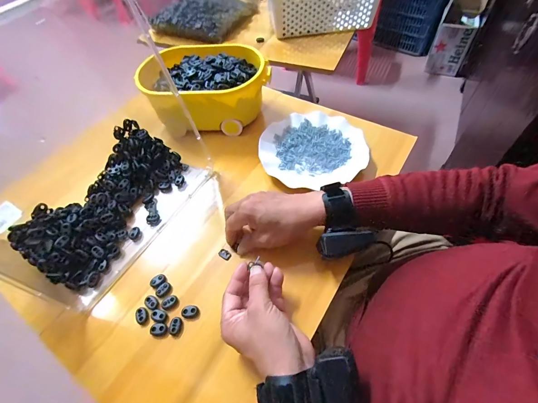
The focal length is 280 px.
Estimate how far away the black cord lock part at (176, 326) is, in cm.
36.4
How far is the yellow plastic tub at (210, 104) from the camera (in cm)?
56.8
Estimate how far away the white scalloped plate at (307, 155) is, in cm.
51.0
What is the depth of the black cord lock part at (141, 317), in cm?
37.4
